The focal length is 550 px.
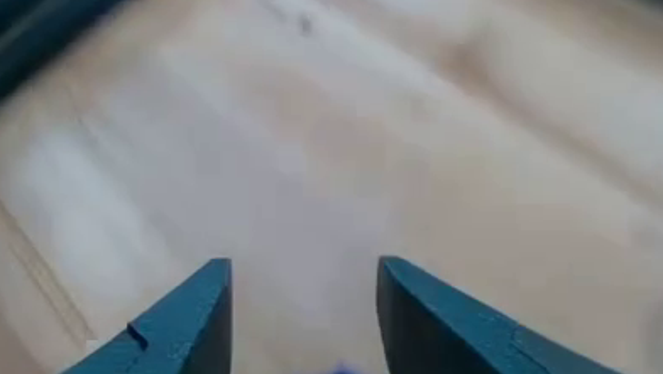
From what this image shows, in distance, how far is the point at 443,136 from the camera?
10.77 inches

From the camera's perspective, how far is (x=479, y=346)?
0.237 ft

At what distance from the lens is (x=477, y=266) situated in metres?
0.242

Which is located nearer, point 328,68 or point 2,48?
point 328,68

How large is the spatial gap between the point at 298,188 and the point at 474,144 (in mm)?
85

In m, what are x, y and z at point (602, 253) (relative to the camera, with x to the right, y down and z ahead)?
(0.109, 0.027, 0.239)

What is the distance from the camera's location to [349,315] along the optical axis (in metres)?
0.239

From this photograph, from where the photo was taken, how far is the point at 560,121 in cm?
26.9

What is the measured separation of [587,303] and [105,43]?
0.300 meters

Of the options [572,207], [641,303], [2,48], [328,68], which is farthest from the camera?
[2,48]

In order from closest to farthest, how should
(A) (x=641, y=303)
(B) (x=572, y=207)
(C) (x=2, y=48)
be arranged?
(A) (x=641, y=303)
(B) (x=572, y=207)
(C) (x=2, y=48)

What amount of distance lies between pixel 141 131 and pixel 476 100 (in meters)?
0.179

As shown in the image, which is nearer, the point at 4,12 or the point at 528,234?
the point at 528,234

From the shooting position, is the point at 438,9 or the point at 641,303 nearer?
the point at 641,303

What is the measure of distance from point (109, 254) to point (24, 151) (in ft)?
0.318

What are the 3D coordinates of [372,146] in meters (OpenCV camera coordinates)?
(0.019, -0.020, 0.276)

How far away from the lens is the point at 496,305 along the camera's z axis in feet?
0.768

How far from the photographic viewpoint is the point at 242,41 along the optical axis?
32.0 cm

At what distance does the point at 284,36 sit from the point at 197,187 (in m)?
0.105

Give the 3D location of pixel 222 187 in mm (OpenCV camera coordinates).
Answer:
(-56, 0, 276)

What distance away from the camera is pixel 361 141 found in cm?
27.8

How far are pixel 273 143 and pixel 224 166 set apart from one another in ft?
0.093

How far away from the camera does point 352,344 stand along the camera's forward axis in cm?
23.3
